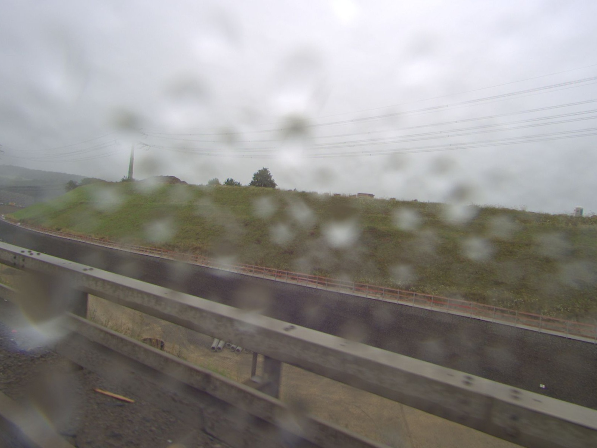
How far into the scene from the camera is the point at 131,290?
2531 inches

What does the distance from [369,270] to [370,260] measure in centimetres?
211

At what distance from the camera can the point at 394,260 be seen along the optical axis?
46510 millimetres

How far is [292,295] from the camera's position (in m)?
45.7

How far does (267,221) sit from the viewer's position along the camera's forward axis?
65551mm

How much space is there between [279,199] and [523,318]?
5330cm

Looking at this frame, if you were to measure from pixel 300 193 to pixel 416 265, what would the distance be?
123 ft

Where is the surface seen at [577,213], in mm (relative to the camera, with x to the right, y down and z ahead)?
(44301, -1558, 58022)

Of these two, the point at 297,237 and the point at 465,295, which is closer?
the point at 465,295

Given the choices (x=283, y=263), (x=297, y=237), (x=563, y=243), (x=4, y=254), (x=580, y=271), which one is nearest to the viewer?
(x=4, y=254)

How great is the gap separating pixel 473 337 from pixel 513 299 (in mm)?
6235

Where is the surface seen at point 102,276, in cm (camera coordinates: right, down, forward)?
(-3923, 1001, 7387)

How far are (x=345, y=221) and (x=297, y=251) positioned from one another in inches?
376

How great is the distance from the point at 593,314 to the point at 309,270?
98.1 feet

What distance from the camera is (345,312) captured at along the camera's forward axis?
1621 inches

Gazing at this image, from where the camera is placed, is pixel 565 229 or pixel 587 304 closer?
pixel 587 304

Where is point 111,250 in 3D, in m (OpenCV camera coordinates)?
(-37.61, 5.11, 74.30)

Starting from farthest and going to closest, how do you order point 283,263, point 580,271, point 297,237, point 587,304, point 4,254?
point 297,237 → point 283,263 → point 580,271 → point 587,304 → point 4,254

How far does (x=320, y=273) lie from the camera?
47.5m

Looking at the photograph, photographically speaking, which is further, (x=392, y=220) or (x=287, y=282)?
(x=392, y=220)

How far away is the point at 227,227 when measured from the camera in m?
68.4

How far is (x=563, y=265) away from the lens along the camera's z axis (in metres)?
38.3

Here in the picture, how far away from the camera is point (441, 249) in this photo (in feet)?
150
